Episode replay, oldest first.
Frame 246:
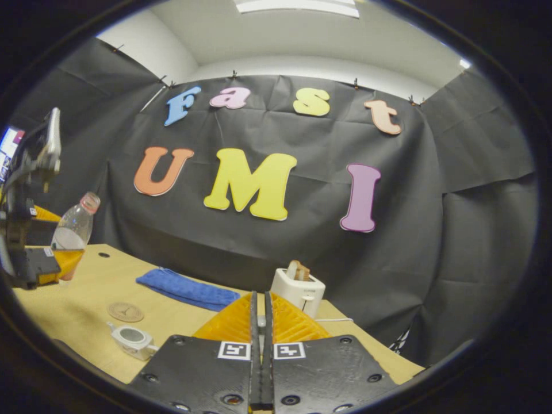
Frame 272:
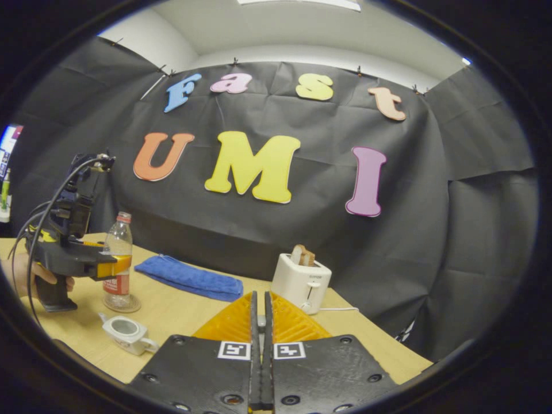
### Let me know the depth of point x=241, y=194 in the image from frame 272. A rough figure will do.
71 centimeters.

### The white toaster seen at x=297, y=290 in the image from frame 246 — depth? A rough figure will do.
44 centimeters.

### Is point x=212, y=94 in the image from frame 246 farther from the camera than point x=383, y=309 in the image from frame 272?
Yes.

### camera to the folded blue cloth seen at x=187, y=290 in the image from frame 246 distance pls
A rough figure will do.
49 centimeters.

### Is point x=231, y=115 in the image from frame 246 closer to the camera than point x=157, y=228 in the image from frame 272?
No.

